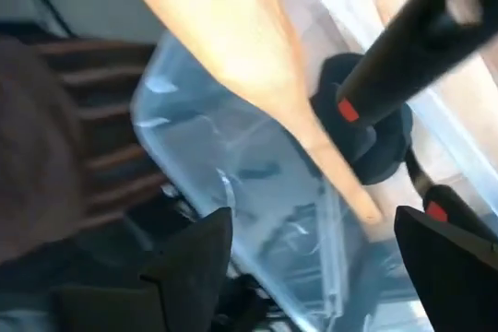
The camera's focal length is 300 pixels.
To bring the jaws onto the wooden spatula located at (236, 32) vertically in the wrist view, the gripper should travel 6.7 cm up.
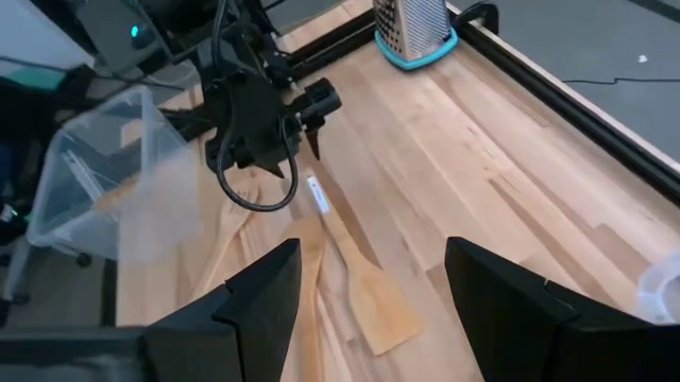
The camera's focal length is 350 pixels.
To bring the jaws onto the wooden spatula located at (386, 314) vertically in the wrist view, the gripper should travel 22.7 cm down.
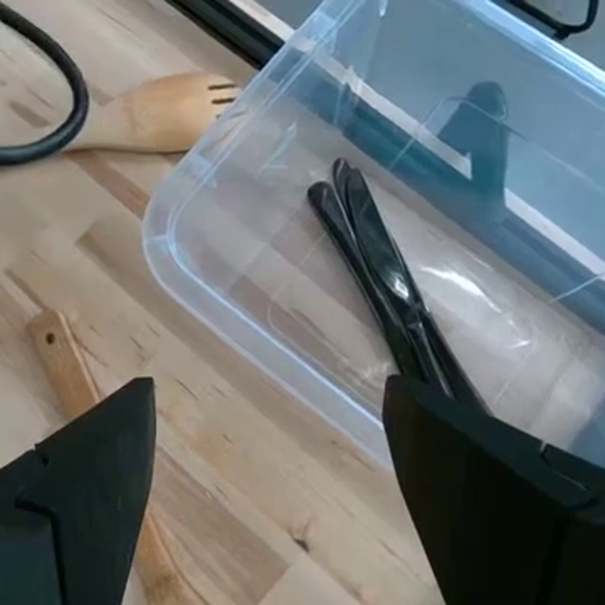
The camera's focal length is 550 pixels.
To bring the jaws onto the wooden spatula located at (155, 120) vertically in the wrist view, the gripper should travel 4.2 cm up.
